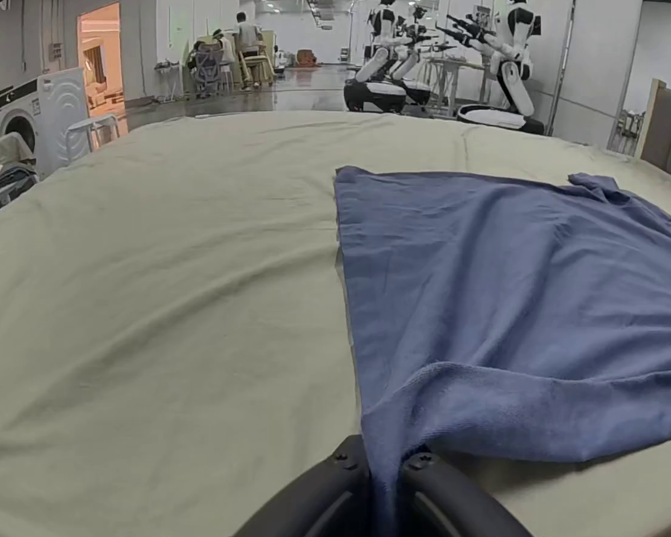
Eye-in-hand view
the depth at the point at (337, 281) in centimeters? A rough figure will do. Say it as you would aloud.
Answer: twenty-seven centimetres
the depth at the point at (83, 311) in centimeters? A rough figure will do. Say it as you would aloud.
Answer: twenty-four centimetres
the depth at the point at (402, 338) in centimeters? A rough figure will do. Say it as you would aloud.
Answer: twenty-one centimetres
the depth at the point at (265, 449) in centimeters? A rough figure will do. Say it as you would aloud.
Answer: fifteen centimetres
